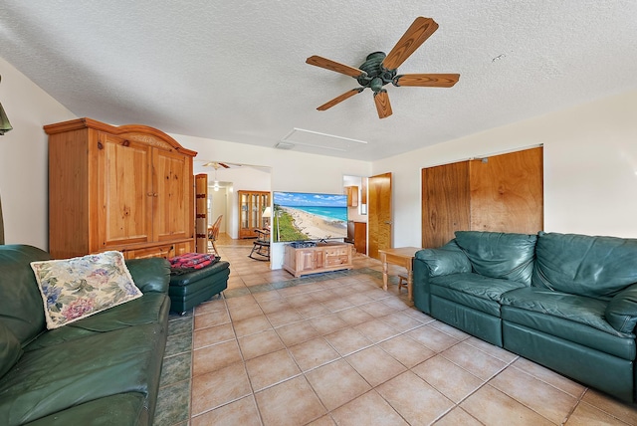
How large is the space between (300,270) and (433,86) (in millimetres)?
3272

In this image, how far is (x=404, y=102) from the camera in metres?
2.53

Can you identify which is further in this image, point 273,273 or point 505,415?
point 273,273

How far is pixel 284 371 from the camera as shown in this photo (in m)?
1.67

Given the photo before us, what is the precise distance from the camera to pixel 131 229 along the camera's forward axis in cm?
254

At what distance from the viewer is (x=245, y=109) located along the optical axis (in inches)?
108

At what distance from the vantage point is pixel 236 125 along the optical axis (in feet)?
10.7

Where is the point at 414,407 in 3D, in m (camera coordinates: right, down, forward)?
(0.59, 1.19, 1.37)

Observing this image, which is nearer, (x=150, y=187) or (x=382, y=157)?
(x=150, y=187)

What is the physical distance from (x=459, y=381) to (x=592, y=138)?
309 cm

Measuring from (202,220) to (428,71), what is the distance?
4.34 metres

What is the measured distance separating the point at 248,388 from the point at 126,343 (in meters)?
0.81

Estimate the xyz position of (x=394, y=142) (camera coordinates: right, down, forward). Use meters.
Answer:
(1.38, -1.28, 4.06)

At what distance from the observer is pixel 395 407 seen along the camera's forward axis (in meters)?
1.37

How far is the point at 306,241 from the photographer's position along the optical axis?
4586 millimetres

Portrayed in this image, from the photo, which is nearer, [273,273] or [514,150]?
[514,150]

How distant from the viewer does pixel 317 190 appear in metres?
4.89

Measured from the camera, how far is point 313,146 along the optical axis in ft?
14.1

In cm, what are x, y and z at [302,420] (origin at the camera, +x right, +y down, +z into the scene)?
(-9, 119, 128)

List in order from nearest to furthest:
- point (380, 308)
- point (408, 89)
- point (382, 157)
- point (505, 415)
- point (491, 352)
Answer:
1. point (505, 415)
2. point (491, 352)
3. point (408, 89)
4. point (380, 308)
5. point (382, 157)

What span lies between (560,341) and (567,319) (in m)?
0.18

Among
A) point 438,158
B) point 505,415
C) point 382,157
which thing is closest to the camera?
point 505,415

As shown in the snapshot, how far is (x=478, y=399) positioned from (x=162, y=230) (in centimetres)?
351
